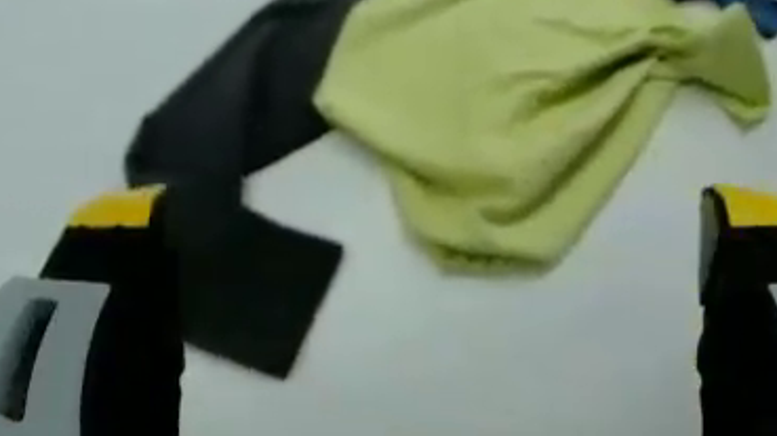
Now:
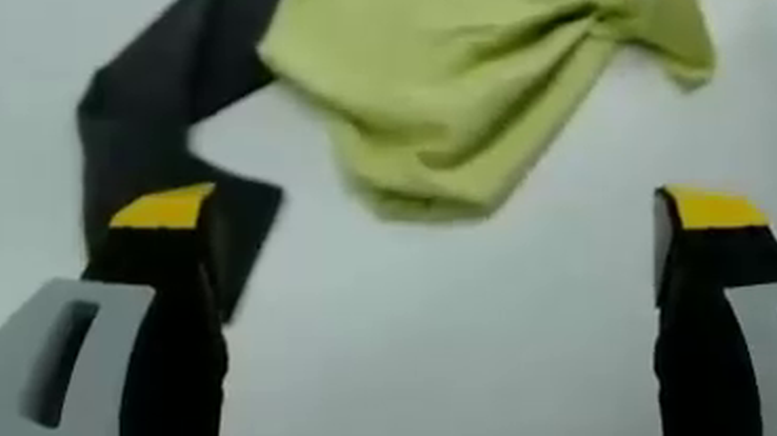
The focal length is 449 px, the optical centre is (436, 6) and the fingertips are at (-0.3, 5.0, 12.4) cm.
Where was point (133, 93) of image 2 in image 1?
[184, 142]
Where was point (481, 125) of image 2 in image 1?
[543, 177]
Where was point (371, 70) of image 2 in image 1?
[430, 119]
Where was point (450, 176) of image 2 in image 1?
[513, 231]
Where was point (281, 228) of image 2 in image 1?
[341, 284]
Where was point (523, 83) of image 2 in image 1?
[585, 131]
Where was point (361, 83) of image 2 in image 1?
[420, 133]
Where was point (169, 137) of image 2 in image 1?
[223, 190]
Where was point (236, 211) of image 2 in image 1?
[296, 267]
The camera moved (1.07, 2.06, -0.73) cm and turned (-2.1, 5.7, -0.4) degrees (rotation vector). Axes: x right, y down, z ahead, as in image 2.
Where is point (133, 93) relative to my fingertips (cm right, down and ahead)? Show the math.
In image 1: (184, 142)
Lens distortion: too large to triangulate
Estimated depth ~ 24.3 cm
Right of the camera ~ -20.0 cm
Down from the camera ~ 5.7 cm
Offset = (right, down, depth) - fingertips = (-20.0, 5.7, 24.3) - (-0.3, 5.0, 12.4) = (-19.7, 0.7, 11.9) cm
Would closing now pinch that exact spot? no
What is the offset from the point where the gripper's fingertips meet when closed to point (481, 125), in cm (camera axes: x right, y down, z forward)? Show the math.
In image 1: (543, 177)
Lens distortion: too large to triangulate
Estimated depth ~ 24.9 cm
Right of the camera ~ 2.6 cm
Down from the camera ~ 6.8 cm
Offset = (right, down, depth) - fingertips = (2.6, 6.8, 24.9) - (-0.3, 5.0, 12.4) = (2.9, 1.8, 12.5) cm
Would closing now pinch that exact spot? no
